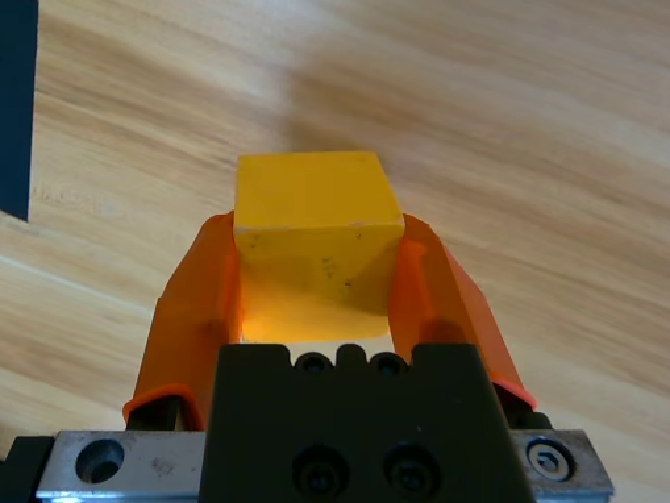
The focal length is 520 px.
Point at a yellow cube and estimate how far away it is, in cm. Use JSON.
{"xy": [316, 225], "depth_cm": 12.3}
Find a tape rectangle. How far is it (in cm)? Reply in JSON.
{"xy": [3, 100], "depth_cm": 20.0}
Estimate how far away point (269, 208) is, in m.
0.128
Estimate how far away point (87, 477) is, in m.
0.078
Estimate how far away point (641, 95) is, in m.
0.159
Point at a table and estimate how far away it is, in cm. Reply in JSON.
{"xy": [503, 74], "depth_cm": 16.3}
